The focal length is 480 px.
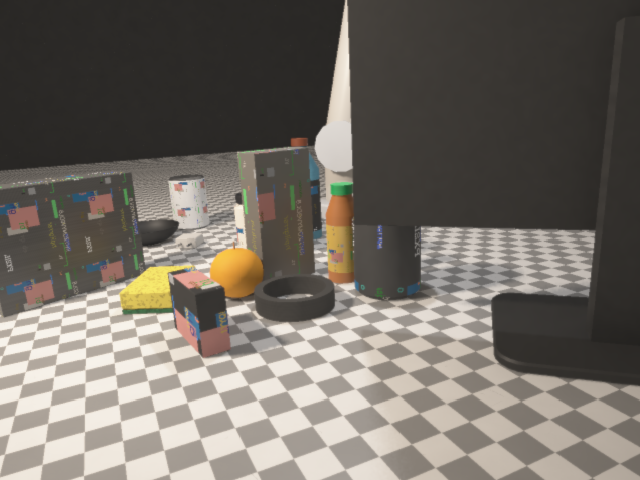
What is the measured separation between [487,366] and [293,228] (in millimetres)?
322

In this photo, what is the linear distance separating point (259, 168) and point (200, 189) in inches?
16.67

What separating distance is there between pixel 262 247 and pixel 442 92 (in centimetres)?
29.9

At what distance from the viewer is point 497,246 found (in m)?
0.775

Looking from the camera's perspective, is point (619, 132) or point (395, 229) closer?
point (619, 132)

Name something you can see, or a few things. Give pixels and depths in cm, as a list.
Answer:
- jar (386, 261): 55.7 cm
- sponge (149, 292): 56.4 cm
- bottle (340, 232): 62.3 cm
- box (278, 209): 62.9 cm

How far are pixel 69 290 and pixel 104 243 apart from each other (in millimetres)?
77

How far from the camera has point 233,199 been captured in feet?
4.435

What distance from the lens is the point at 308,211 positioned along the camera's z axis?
0.663 m

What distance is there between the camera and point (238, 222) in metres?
0.751

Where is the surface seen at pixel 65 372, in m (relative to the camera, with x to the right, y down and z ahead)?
(-0.238, 0.124, 0.442)

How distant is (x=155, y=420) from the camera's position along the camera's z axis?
0.365 metres

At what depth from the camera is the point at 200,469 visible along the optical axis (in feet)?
1.021

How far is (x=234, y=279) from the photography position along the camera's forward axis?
1.892 ft

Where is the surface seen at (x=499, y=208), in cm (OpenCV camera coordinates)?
(17.0, -3.0, 45.2)

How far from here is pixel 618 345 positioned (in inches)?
16.64
